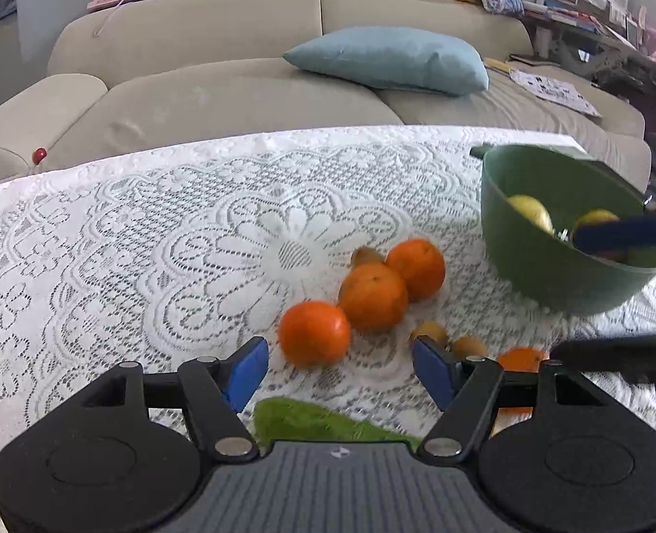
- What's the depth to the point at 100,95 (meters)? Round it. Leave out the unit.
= 0.82
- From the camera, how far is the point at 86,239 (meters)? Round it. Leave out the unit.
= 0.31
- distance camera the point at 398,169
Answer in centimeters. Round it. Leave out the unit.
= 43
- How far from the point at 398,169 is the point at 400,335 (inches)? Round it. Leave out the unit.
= 10
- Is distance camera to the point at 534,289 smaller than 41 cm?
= yes
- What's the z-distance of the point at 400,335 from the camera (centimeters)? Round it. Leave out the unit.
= 24
